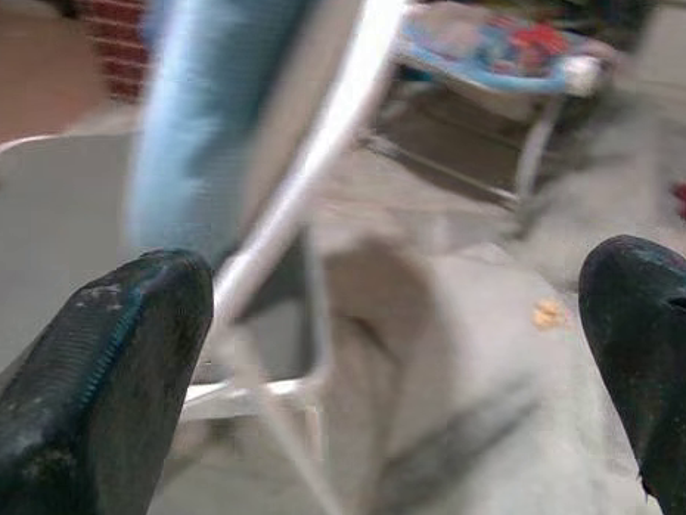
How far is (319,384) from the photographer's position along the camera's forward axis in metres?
0.506

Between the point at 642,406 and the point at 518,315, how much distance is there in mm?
993

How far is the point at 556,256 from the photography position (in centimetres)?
113.6

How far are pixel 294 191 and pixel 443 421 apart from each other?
2.188 feet

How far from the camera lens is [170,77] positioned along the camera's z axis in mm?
378

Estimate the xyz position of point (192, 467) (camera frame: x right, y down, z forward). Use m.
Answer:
(-0.210, 0.293, 0.854)

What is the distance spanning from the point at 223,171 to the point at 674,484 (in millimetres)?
360

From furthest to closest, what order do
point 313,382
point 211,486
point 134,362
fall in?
point 211,486, point 313,382, point 134,362

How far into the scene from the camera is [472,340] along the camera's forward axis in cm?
99.4

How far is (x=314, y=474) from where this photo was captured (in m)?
0.568

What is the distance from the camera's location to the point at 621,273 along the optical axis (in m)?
0.089

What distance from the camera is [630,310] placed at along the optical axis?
8.4 cm

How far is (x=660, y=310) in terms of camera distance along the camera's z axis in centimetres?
7.7

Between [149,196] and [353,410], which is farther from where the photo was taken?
[353,410]

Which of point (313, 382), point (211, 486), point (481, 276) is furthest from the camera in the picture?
point (481, 276)

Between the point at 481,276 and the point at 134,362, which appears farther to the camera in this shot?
the point at 481,276

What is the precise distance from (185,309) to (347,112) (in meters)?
0.219

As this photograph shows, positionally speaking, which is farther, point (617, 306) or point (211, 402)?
point (211, 402)

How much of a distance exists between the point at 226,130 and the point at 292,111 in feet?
0.198

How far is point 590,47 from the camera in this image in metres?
1.205

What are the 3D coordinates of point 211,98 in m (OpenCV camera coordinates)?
(-0.081, -0.099, 0.373)

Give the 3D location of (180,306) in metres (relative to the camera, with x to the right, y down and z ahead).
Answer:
(-0.023, 0.007, 0.086)

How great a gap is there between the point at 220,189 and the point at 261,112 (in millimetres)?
62
